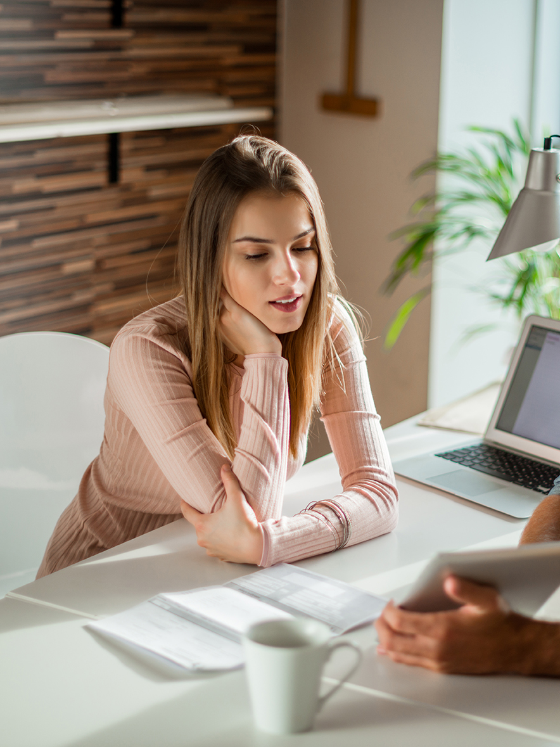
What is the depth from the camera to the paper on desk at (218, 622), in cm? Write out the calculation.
Edge pixels: (89, 626), (384, 599)
Actual size across the line of sight ≈ 37.9 cm
Size in the image = √((384 − 89)² + (626 − 599)²) = 296 px
Focal length ≈ 1000 px
Distance = focal length × actual size ÷ size in the image = 1000 × 37.9 ÷ 296 = 128.0 cm
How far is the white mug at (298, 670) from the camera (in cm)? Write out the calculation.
Edge pixels: (244, 656), (362, 656)
Actual size across the line of sight ≈ 12.2 cm
Size in the image = 362 − 244 = 118 px
Distance = focal length × actual size ÷ size in the image = 1000 × 12.2 ÷ 118 = 103.4 cm
